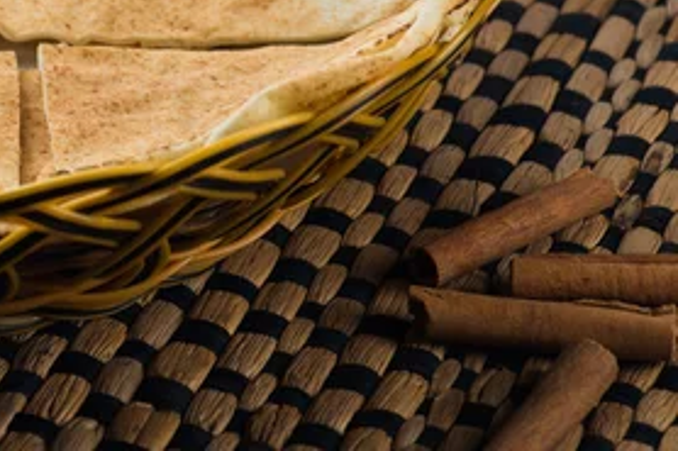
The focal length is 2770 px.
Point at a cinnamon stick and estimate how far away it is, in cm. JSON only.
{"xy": [542, 325], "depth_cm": 65.1}
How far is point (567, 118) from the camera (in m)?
0.718
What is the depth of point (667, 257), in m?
0.672
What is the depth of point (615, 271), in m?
0.664
